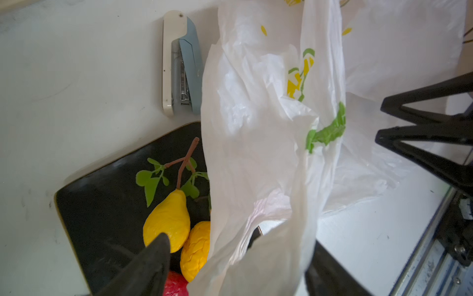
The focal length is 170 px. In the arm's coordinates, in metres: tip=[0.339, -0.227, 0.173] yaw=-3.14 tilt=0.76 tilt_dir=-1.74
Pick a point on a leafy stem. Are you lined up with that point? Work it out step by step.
Leafy stem: at (188, 157)
Going straight down, the gripper lands at: (216, 216)
Gap right in the image ~ -0.041 m
Gap up in the image ~ 0.070 m
Image right, in the arm's axes = (cos(yaw), sin(yaw)) = (cos(-3.14), sin(-3.14)) = (-1.000, -0.002)
Image up, in the arm's axes = (-sin(yaw), cos(yaw)) = (0.002, -1.000)
Move = gap right * image right + gap up * image up = -0.041 * (-1.000, -0.002) + 0.070 * (0.002, -1.000) = (0.041, -0.070) m
New position = tip + move = (0.339, -0.227) + (0.041, -0.070) = (0.380, -0.297) m
Distance to move = sqrt(0.041**2 + (-0.070)**2) = 0.081 m
Lined up (within 0.02 m)? 0.081 >= 0.02, so no
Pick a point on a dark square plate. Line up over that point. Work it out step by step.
Dark square plate: at (102, 210)
Going straight down, the gripper lands at: (216, 216)
Gap right in the image ~ -0.145 m
Gap up in the image ~ 0.011 m
Image right, in the arm's axes = (cos(yaw), sin(yaw)) = (cos(-3.14), sin(-3.14)) = (-1.000, -0.002)
Image up, in the arm's axes = (-sin(yaw), cos(yaw)) = (0.002, -1.000)
Move = gap right * image right + gap up * image up = -0.145 * (-1.000, -0.002) + 0.011 * (0.002, -1.000) = (0.145, -0.011) m
New position = tip + move = (0.339, -0.227) + (0.145, -0.011) = (0.484, -0.238) m
Distance to move = sqrt(0.145**2 + (-0.011)**2) = 0.145 m
Lined up before the move (within 0.02 m)? 0.145 >= 0.02, so no
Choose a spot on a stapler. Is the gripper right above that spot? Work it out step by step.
Stapler: at (181, 64)
Going straight down, the gripper lands at: (216, 216)
Gap right in the image ~ -0.062 m
Gap up in the image ~ 0.206 m
Image right, in the arm's axes = (cos(yaw), sin(yaw)) = (cos(-3.14), sin(-3.14)) = (-1.000, -0.002)
Image up, in the arm's axes = (-sin(yaw), cos(yaw)) = (0.002, -1.000)
Move = gap right * image right + gap up * image up = -0.062 * (-1.000, -0.002) + 0.206 * (0.002, -1.000) = (0.062, -0.206) m
New position = tip + move = (0.339, -0.227) + (0.062, -0.206) = (0.401, -0.433) m
Distance to move = sqrt(0.062**2 + (-0.206)**2) = 0.215 m
Lined up (within 0.02 m)? 0.215 >= 0.02, so no
